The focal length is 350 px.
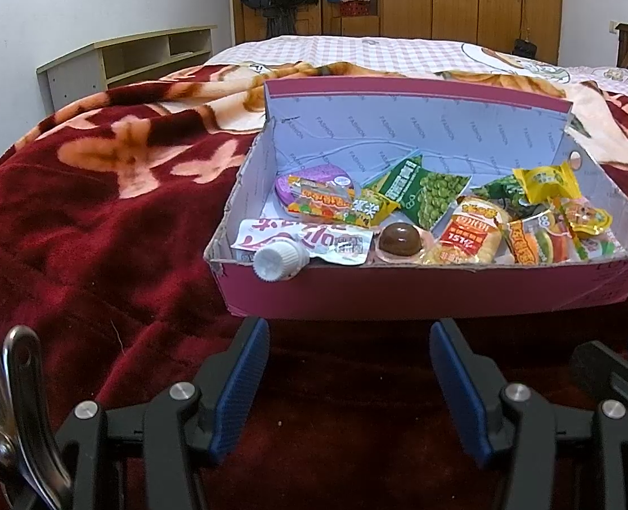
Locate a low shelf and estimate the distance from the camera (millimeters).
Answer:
(137, 62), 1309 millimeters

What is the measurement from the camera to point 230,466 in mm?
138

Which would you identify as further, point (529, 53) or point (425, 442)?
point (529, 53)

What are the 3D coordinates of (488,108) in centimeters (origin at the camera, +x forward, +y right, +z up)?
(24.5, 14.5, 12.3)

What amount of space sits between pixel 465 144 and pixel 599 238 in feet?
0.491

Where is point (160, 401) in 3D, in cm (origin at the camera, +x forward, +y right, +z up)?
(7.4, -3.9, -3.6)

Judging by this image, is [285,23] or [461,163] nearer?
[461,163]

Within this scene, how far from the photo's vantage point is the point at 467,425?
0.074 metres

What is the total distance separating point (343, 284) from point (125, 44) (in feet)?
5.385

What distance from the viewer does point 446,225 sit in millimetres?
231

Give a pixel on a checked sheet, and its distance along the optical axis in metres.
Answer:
(362, 50), 0.829 metres

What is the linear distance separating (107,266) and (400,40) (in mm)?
1053

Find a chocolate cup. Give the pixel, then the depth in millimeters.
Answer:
(400, 240), 217 millimeters

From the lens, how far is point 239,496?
0.126m

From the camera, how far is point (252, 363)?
100 mm

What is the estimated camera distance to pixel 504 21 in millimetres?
1995

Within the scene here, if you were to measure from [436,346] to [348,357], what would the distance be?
0.077m

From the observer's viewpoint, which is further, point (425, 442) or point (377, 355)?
point (377, 355)

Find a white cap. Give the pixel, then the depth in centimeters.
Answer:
(277, 261), 13.4 centimeters

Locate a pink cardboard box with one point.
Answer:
[417, 295]

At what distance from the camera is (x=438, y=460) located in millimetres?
137

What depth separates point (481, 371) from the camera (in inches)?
3.22

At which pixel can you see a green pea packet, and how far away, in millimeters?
(431, 194), 236 millimeters
